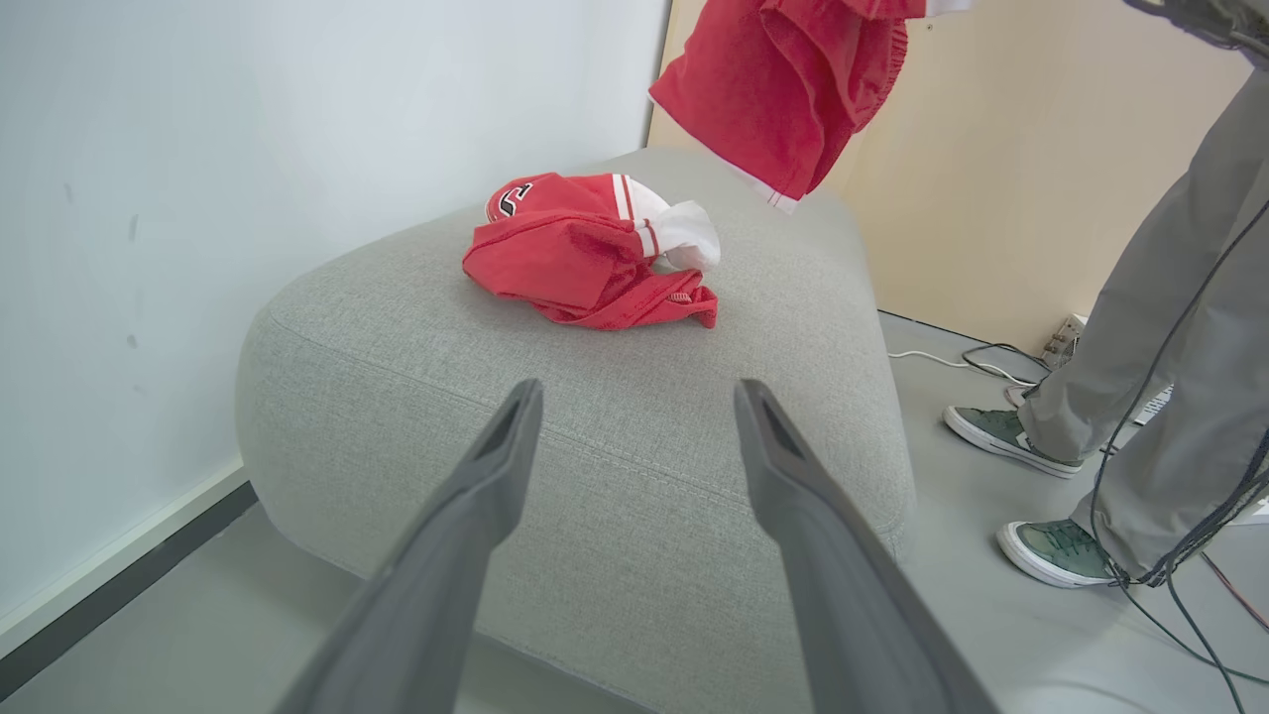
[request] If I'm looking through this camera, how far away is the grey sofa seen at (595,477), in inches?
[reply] 12 inches
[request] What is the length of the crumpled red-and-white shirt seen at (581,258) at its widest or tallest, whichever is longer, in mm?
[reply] 197 millimetres
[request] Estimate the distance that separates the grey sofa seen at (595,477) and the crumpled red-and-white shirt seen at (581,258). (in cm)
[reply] 15 centimetres
